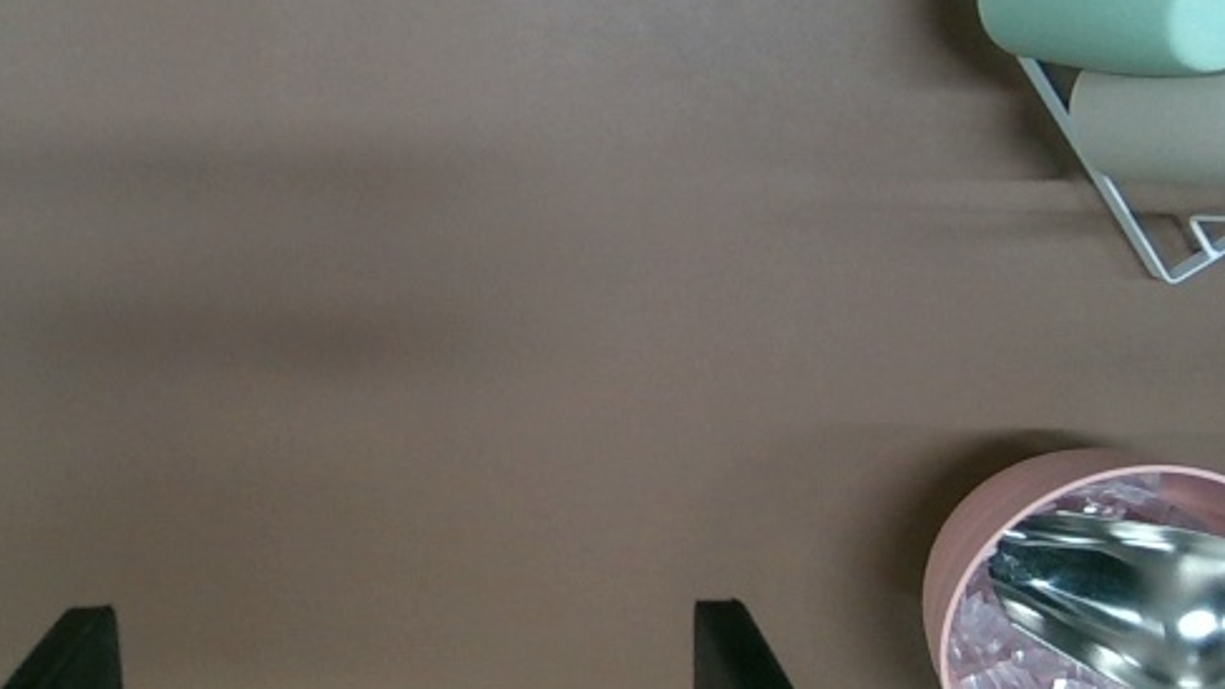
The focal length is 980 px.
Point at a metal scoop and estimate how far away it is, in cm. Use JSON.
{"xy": [1108, 627], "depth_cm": 51.9}
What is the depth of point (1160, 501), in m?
0.522
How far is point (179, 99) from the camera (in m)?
0.547
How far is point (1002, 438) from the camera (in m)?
0.578
